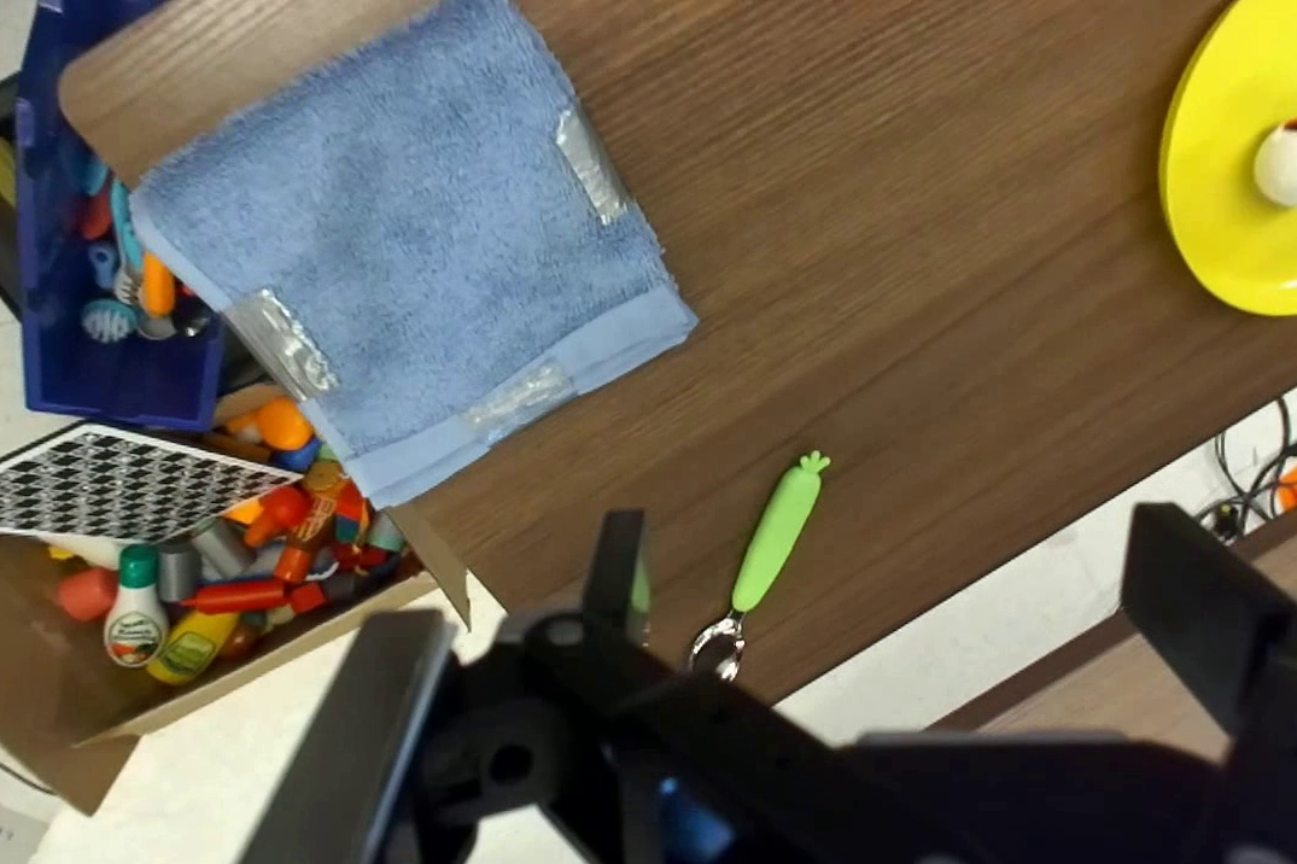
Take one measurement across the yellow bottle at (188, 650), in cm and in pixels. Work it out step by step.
Physical size: about 9.9 cm
Edge pixels: (166, 683), (213, 614)
Apparent size = sqrt((213 - 166)^2 + (683 - 614)^2) = 83 px
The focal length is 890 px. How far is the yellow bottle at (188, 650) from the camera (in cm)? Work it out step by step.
Distance = focal length * physical size / apparent size = 890 * 9.9 / 83 = 106.2 cm
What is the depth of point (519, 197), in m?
0.360
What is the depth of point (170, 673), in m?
1.032
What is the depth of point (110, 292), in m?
0.780
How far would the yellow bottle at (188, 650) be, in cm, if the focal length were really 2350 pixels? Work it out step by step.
Distance = focal length * physical size / apparent size = 2350 * 9.9 / 83 = 280.3 cm
